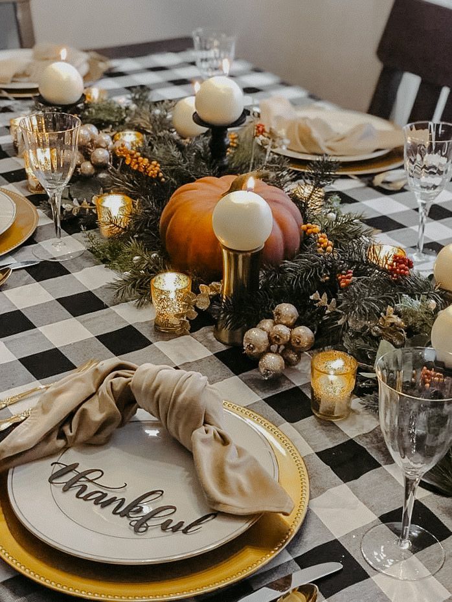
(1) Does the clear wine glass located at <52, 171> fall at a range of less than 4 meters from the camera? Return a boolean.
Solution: True
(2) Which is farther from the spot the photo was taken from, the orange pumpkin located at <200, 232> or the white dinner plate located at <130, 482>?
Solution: orange pumpkin
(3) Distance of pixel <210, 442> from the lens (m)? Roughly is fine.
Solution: 1.3
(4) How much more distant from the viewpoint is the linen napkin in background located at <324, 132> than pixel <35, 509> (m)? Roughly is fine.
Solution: 0.8
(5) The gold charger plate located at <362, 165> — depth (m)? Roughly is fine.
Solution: 2.1
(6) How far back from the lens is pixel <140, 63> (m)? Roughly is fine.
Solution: 2.7
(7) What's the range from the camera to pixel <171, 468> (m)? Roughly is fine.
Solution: 1.3
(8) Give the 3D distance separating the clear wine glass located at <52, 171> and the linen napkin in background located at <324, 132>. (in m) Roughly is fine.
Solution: 0.6
